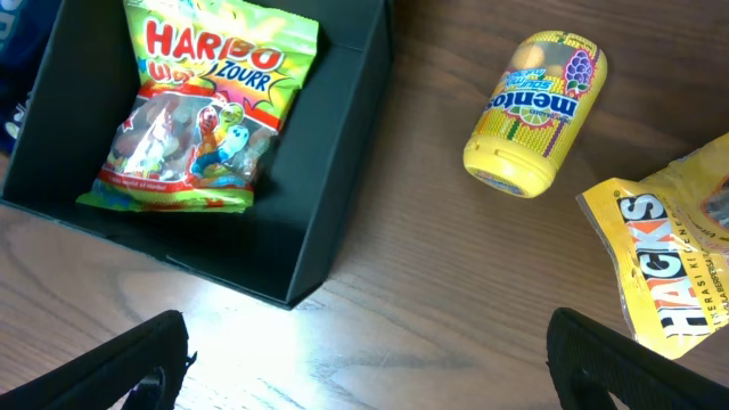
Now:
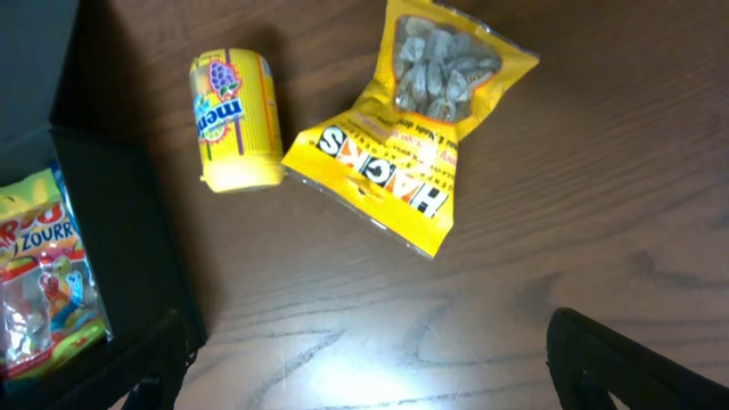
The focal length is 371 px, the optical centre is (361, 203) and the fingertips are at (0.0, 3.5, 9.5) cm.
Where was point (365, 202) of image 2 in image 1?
[629, 284]
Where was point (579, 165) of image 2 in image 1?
out of view
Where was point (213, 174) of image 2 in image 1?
[494, 153]
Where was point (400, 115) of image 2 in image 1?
[725, 233]
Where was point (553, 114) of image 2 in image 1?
out of view
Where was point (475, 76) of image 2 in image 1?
out of view
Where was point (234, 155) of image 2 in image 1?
[537, 152]
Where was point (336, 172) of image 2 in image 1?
[623, 239]
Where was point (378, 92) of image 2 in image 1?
[681, 185]
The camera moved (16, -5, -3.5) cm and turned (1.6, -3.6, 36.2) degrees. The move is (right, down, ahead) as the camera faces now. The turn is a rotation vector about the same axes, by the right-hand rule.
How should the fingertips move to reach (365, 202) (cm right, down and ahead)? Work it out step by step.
Match in image 1: (629, 284)
Lens distortion: small
Corrected for the turn = (629, 284) rotated by (-1.6, 3.6, -36.2) degrees = (664, 108)
Shift in x = 664 - 365 = 299 px
Pixels from centre = 664 - 361 = 303 px
Depth = (focal length * move right - pixels from centre * move ahead) / shift = (371 * 16 - 303 * (-3.5)) / 299 = (5936 - (-1060.5)) / 299 = 6996.5 / 299 = 23.4 cm
Right of the camera = (x - centre x) * depth / focal length = (365 - 361) * 23.4 / 371 = 0.3 cm
Down from the camera = (y - centre y) * depth / focal length = (202 - 203) * 23.4 / 371 = -0.1 cm
Offset = (right, down, depth) - fingertips = (0.3, -0.1, 23.4) - (0.0, 3.5, 9.5) = (0.3, -3.6, 13.9) cm
Between the fingers? no
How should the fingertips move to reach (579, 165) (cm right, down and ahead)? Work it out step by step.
Match in image 1: out of view, so can't triangulate
Estimated depth: about 25.2 cm
Right of the camera: about 15.0 cm
Down from the camera: about -2.6 cm
Offset = (right, down, depth) - fingertips = (15.0, -2.6, 25.2) - (0.0, 3.5, 9.5) = (15.0, -6.1, 15.7) cm
Between the fingers? no
